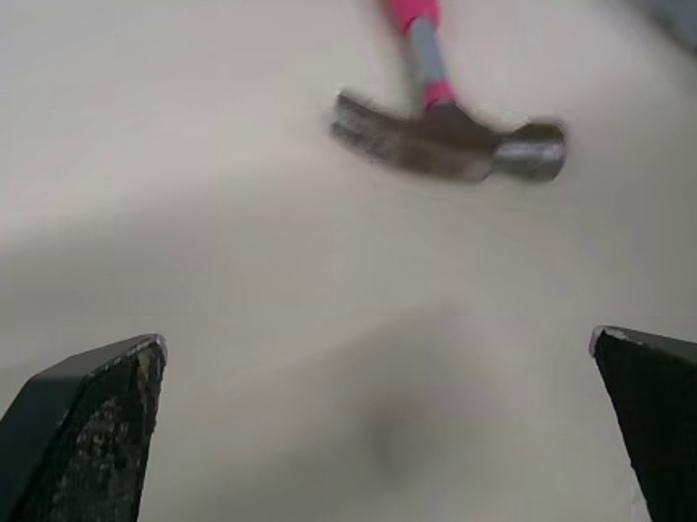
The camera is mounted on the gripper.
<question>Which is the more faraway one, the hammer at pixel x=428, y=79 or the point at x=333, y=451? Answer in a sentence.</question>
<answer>Between the hammer at pixel x=428, y=79 and the point at x=333, y=451, the more distant from the lens is the hammer at pixel x=428, y=79.</answer>
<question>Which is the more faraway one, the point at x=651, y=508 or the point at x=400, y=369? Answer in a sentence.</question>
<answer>Between the point at x=651, y=508 and the point at x=400, y=369, the more distant from the lens is the point at x=400, y=369.</answer>
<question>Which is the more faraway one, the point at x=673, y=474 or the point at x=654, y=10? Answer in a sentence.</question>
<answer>Between the point at x=673, y=474 and the point at x=654, y=10, the more distant from the lens is the point at x=654, y=10.</answer>
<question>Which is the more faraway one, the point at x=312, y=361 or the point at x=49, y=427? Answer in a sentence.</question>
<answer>Between the point at x=312, y=361 and the point at x=49, y=427, the more distant from the lens is the point at x=312, y=361.</answer>
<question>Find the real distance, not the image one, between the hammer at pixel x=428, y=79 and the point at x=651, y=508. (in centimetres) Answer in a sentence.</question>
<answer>From the hammer at pixel x=428, y=79 to the point at x=651, y=508 it is 16.2 centimeters.</answer>
